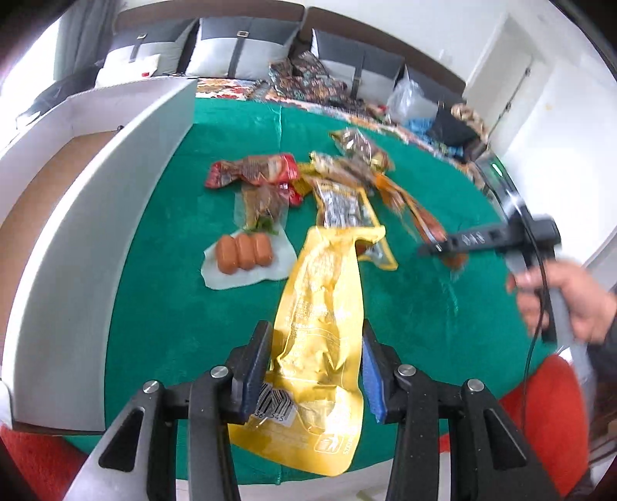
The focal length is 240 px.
* **Euclidean distance the creased green tablecloth near x=405, y=308 to pixel x=112, y=276 (millimetres):** 291
* **more distant: pixel x=390, y=414 or pixel x=385, y=184:** pixel x=385, y=184
* **yellow pouch (x, y):** x=322, y=308
